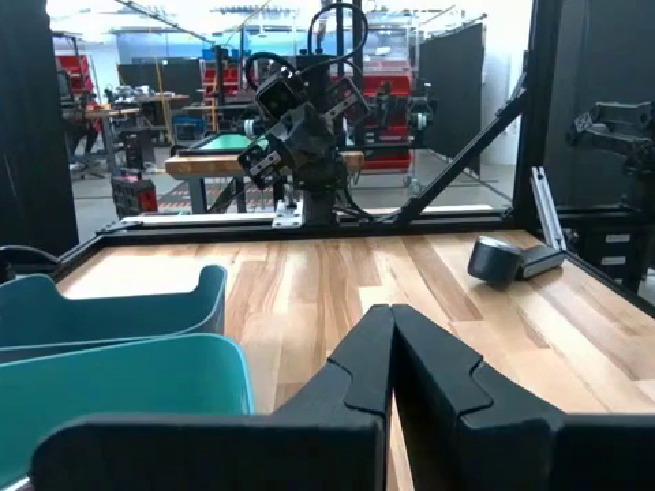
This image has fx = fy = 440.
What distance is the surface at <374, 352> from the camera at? 7.7 cm
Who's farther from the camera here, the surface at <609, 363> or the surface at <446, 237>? the surface at <446, 237>
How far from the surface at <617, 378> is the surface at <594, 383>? 2.5 cm
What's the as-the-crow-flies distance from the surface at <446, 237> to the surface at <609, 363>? 38.1 cm
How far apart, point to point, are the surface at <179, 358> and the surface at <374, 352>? 27.8 cm
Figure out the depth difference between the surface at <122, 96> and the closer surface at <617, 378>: 449.8 cm
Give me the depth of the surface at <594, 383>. 36.9 cm
